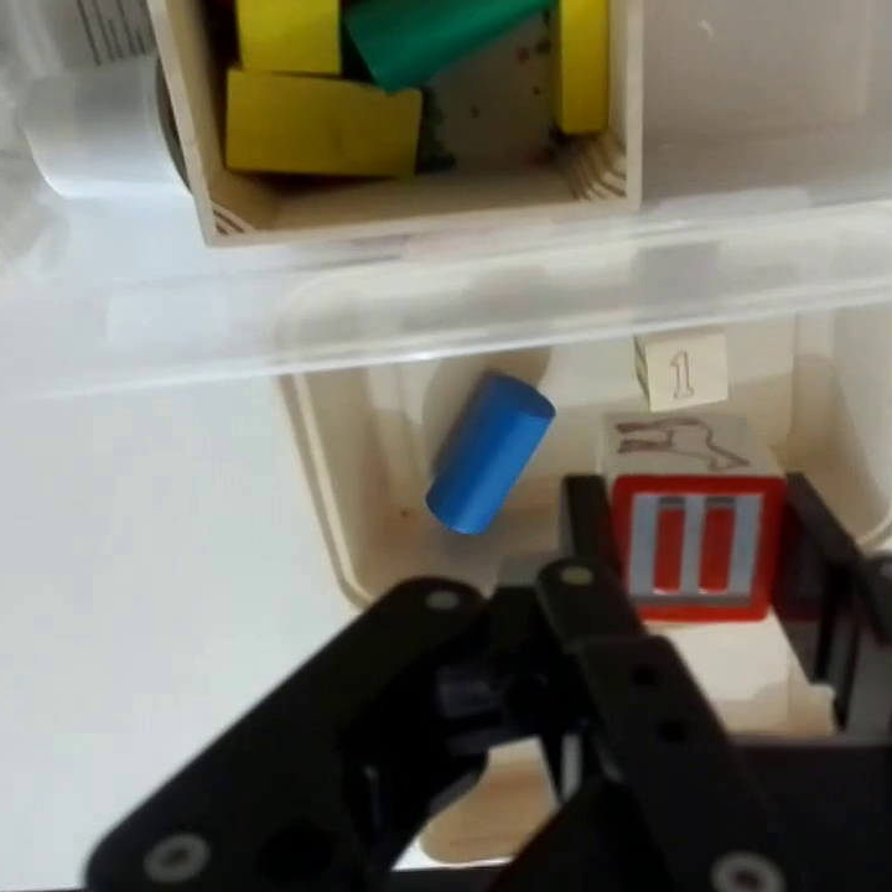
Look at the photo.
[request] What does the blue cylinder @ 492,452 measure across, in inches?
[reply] 1.5 inches
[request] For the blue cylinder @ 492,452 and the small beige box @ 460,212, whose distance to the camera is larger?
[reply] the blue cylinder
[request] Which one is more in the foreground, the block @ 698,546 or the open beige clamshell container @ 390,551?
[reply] the block
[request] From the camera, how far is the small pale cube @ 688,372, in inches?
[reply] 15.1 inches
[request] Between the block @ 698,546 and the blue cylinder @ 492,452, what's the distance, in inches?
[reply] 8.5 inches
